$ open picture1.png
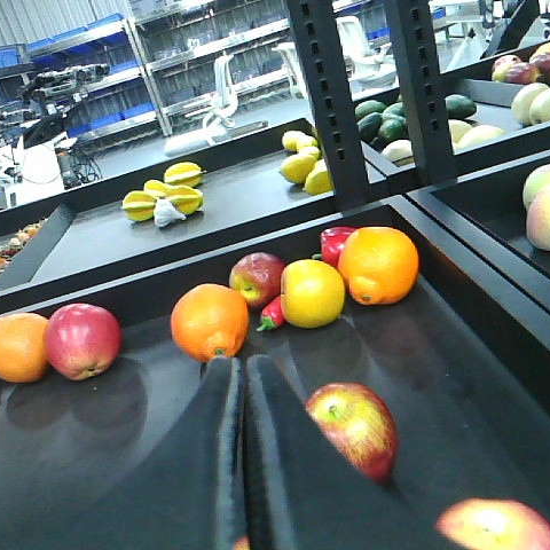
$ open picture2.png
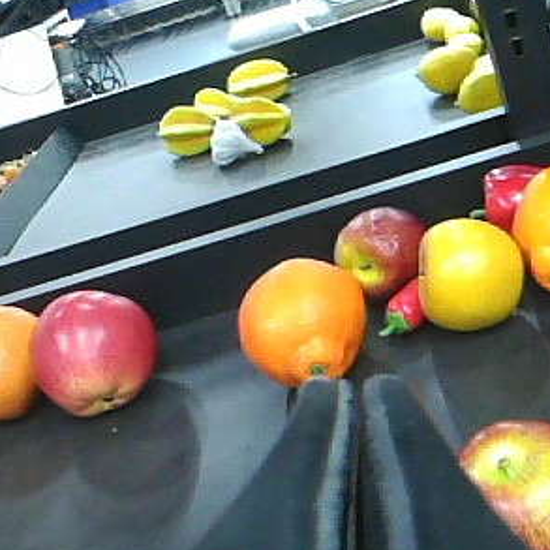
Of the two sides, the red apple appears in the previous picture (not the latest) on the left.
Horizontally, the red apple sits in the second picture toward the left.
